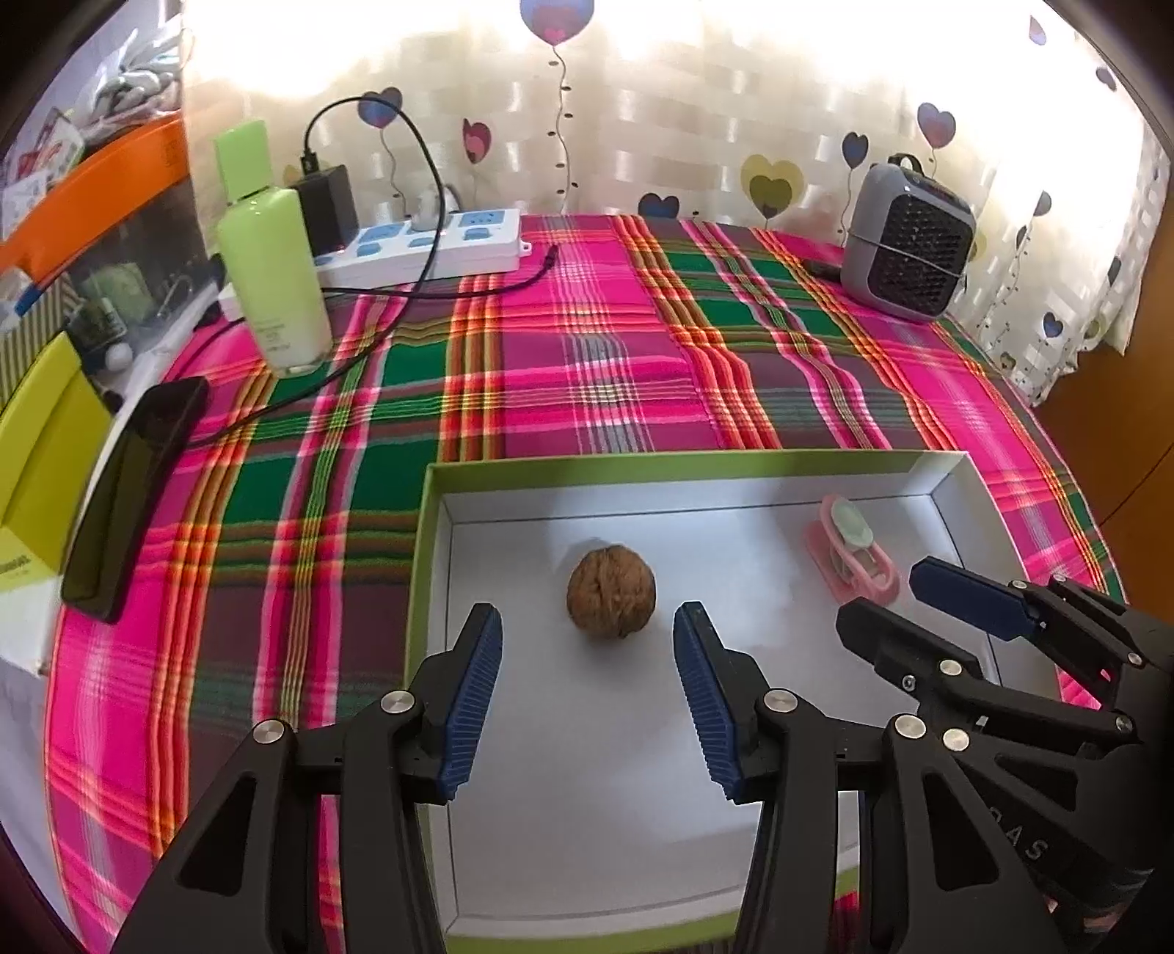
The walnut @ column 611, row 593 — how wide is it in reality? 28 millimetres.
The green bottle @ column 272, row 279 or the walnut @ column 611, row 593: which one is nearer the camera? The walnut.
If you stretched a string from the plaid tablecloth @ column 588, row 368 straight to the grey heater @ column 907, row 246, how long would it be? 287 millimetres.
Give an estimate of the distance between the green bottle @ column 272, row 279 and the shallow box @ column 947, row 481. 362 millimetres.
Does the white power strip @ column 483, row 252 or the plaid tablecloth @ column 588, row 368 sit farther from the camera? The white power strip.
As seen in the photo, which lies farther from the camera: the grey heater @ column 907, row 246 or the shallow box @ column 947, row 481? The grey heater.
